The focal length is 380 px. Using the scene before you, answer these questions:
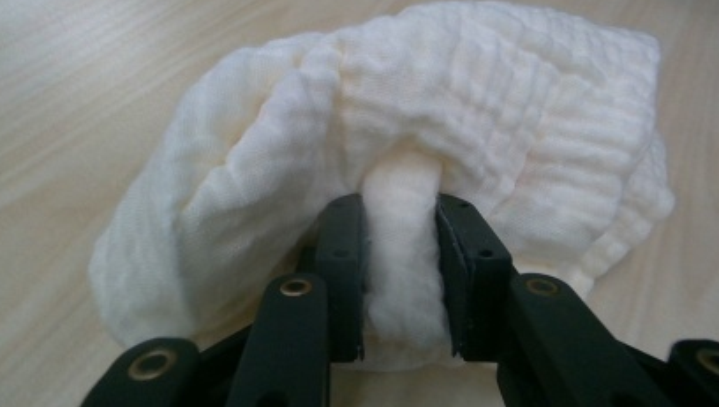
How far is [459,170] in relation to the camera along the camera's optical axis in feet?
0.324

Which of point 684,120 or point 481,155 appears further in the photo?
point 684,120

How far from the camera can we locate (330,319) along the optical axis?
7.2 cm

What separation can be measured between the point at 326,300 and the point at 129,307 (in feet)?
0.151

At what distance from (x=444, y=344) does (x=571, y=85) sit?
74mm

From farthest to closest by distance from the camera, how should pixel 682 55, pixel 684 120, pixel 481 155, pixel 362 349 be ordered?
1. pixel 682 55
2. pixel 684 120
3. pixel 481 155
4. pixel 362 349

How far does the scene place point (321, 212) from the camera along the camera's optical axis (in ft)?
0.306

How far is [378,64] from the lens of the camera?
0.289ft

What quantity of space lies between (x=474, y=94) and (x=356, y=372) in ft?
0.238

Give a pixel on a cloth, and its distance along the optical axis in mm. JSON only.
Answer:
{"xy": [480, 104], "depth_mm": 95}

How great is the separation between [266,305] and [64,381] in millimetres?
71

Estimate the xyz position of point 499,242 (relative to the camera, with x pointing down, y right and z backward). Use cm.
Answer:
(0.8, 2.8, -7.7)

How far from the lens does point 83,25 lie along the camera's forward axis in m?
0.150

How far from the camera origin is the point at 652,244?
13.0cm

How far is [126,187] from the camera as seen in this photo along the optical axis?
4.72 inches

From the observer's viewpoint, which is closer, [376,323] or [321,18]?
[376,323]

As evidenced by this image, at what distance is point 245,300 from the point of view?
8.9cm

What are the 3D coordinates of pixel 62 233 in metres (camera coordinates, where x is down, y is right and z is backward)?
(0.009, -0.088, -0.112)
